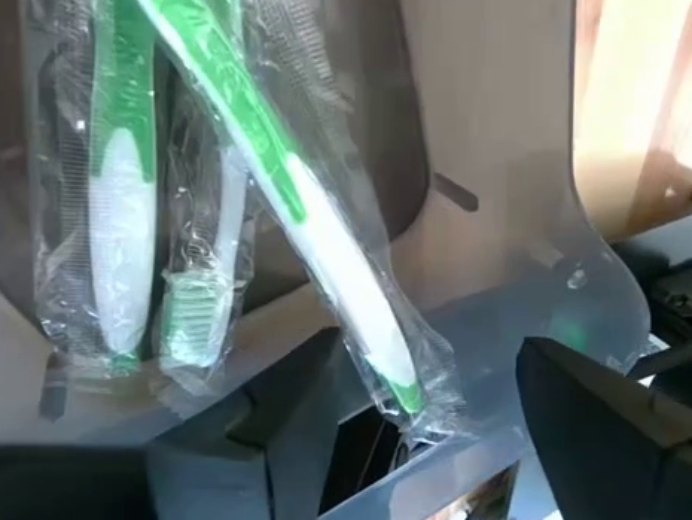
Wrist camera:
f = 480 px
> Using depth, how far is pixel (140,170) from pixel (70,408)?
80 millimeters
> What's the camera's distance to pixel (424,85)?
139 millimeters
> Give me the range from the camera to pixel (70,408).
149 millimeters
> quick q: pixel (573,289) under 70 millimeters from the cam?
No
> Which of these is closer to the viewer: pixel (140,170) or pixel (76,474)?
Pixel (76,474)
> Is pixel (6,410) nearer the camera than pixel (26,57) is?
No
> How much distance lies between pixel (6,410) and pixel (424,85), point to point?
150 millimeters
